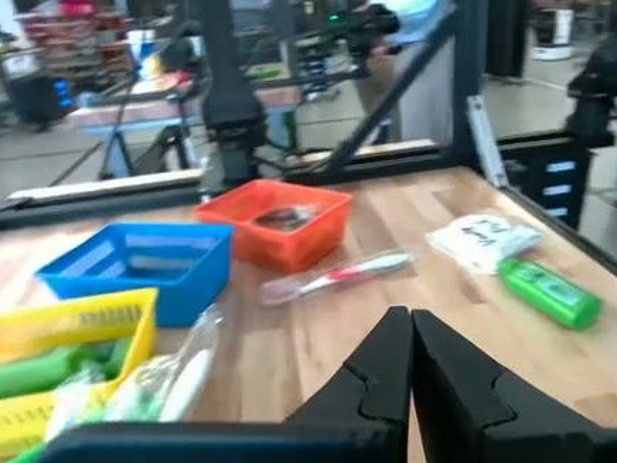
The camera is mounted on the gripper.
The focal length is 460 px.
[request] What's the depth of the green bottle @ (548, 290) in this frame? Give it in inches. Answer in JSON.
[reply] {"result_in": 15.0}
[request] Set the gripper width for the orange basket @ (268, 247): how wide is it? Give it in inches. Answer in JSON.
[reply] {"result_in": 6.5}
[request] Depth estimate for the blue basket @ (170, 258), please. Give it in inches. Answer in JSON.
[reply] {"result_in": 19.0}
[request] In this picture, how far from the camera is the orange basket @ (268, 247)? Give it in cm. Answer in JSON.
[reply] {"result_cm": 46.4}
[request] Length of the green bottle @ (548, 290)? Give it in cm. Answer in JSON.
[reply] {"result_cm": 9.6}
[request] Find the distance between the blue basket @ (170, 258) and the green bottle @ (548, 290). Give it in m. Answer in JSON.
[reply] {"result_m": 0.373}
